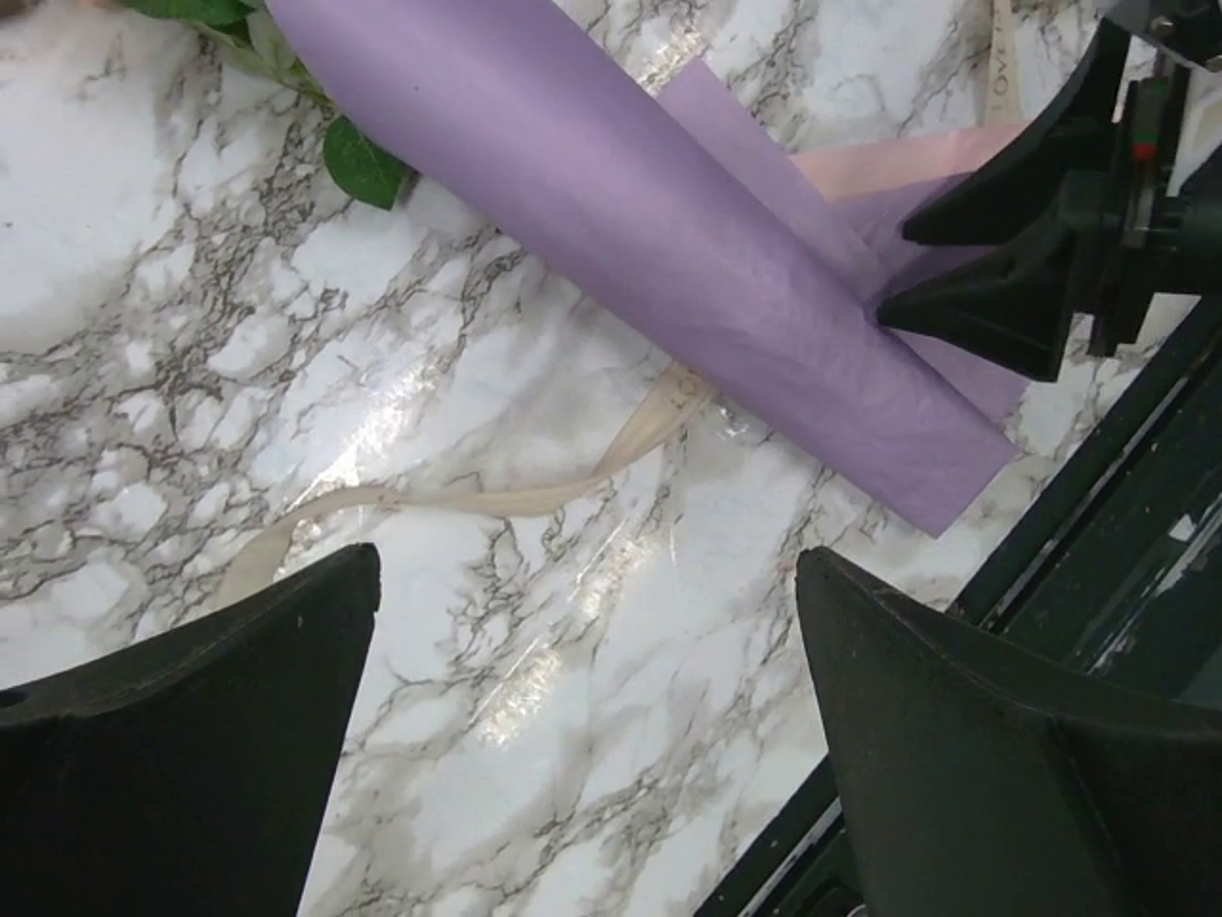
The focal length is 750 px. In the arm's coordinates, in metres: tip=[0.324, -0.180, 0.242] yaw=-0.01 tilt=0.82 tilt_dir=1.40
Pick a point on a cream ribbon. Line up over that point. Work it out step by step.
Cream ribbon: pixel (680, 392)
Going straight down, the gripper lands at: (528, 474)
Gap right in the picture ≈ 0.077 m
Gap up in the picture ≈ 0.041 m
Picture right, in the arm's axes = (cos(yaw), sin(yaw)) = (cos(-0.01), sin(-0.01)) = (1.000, -0.010)
Picture up, in the arm's axes = (-sin(yaw), cos(yaw)) = (0.010, 1.000)
Move = gap right · picture right + gap up · picture up = 0.077 · (1.000, -0.010) + 0.041 · (0.010, 1.000) = (0.077, 0.040) m
Target = tip + move = (0.324, -0.180) + (0.077, 0.040) = (0.401, -0.140) m
Distance to move = √(0.077² + 0.040²) = 0.087 m
Lined up to begin with (within 0.02 m)? 0.087 ≥ 0.02, so no
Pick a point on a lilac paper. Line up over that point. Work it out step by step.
Lilac paper: pixel (489, 94)
Going straight down, the gripper lands at: (528, 474)
Gap right in the picture ≈ -0.017 m
Gap up in the picture ≈ 0.143 m
Picture right, in the arm's axes = (cos(yaw), sin(yaw)) = (cos(-0.01), sin(-0.01)) = (1.000, -0.010)
Picture up, in the arm's axes = (-sin(yaw), cos(yaw)) = (0.010, 1.000)
Move = gap right · picture right + gap up · picture up = -0.017 · (1.000, -0.010) + 0.143 · (0.010, 1.000) = (-0.016, 0.143) m
Target = tip + move = (0.324, -0.180) + (-0.016, 0.143) = (0.308, -0.037) m
Distance to move = √((-0.016)² + 0.143²) = 0.144 m
Lined up to begin with (within 0.02 m)? 0.144 ≥ 0.02, so no
